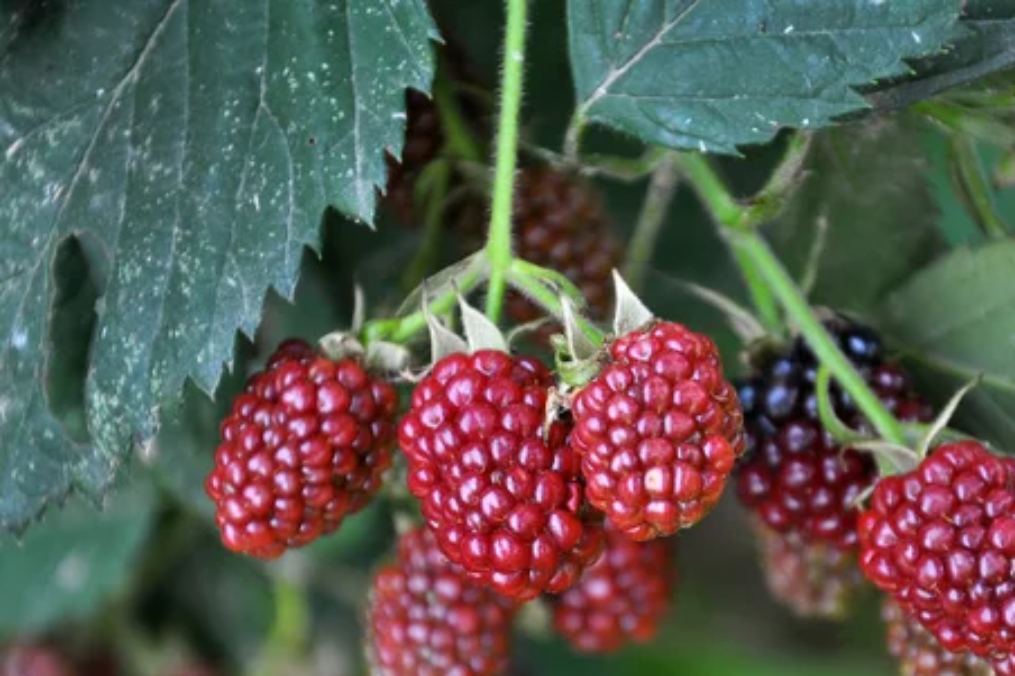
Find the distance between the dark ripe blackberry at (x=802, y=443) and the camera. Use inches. about 8.3 inches
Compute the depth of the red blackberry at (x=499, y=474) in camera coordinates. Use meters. about 0.192 meters
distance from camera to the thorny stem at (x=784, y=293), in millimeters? about 213 millimeters
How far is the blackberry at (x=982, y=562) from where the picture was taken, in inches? about 7.7 inches
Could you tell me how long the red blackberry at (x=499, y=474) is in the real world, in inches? about 0.8 inches
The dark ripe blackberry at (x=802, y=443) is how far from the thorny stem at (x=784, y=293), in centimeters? about 1.4 centimeters
